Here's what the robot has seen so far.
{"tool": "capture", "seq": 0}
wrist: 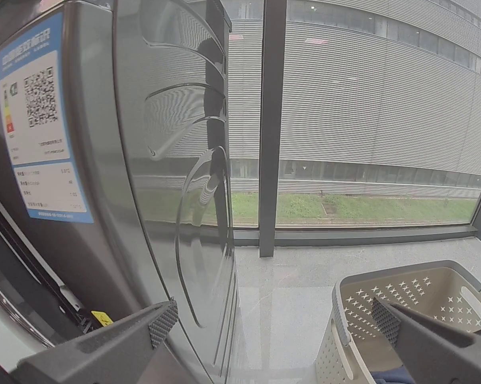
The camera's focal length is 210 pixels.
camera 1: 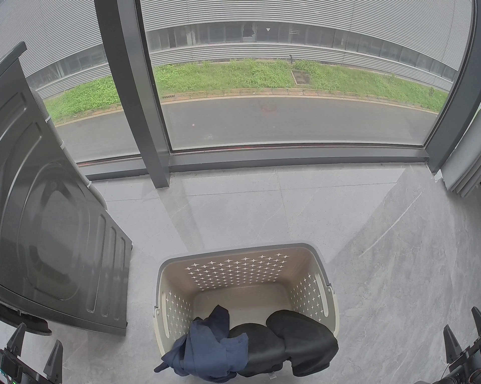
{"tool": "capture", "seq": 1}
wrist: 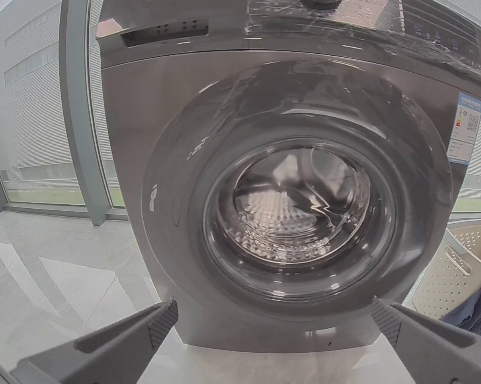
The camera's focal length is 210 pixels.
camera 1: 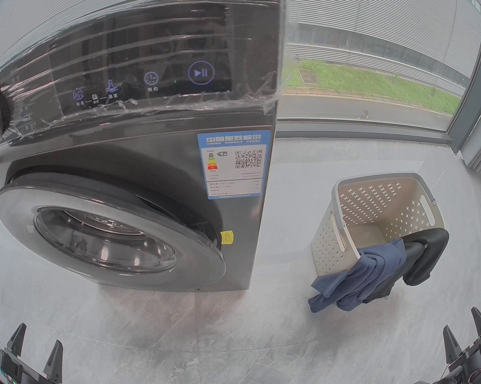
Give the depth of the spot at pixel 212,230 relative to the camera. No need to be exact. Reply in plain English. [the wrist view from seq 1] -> Looks like 34 cm.
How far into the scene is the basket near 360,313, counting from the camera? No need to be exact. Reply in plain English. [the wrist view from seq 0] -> I'd estimate 40 cm.
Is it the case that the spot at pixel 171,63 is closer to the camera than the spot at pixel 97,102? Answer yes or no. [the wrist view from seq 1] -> Yes
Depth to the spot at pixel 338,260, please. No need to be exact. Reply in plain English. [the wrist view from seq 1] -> I'd say 37 cm.
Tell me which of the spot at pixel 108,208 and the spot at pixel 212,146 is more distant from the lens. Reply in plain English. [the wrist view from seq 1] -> The more distant is the spot at pixel 108,208.
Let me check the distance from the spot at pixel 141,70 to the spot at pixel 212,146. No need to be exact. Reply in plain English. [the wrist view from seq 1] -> roughly 14 cm
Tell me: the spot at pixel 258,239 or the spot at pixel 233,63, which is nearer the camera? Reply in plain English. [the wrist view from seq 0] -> The spot at pixel 233,63 sits closer.
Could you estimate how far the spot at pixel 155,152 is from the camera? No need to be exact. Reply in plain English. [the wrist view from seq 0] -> Roughly 15 cm.
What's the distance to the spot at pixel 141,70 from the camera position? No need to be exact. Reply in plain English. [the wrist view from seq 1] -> Its depth is about 24 cm.
